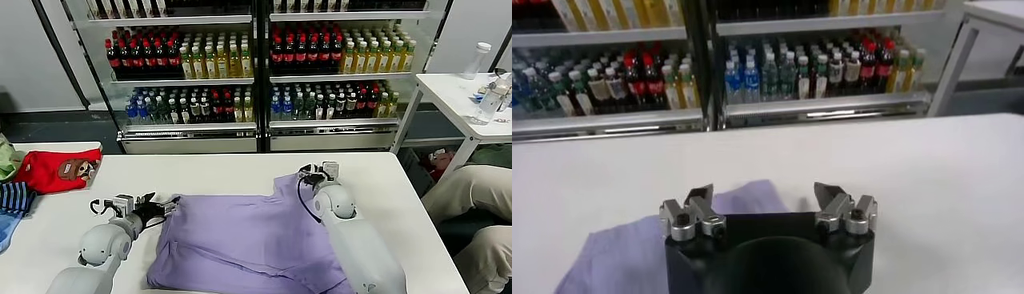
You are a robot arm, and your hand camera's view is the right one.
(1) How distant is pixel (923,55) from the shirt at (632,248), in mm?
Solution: Approx. 1262 millimetres.
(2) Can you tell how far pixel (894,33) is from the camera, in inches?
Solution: Approx. 47.8 inches.
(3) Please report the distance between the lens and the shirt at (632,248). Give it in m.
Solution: Approx. 0.190 metres.
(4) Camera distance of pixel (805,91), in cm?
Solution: Approx. 113.0 centimetres.
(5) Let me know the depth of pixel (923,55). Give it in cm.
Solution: Approx. 110.1 centimetres.
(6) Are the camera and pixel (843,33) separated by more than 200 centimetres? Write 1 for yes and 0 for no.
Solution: 0
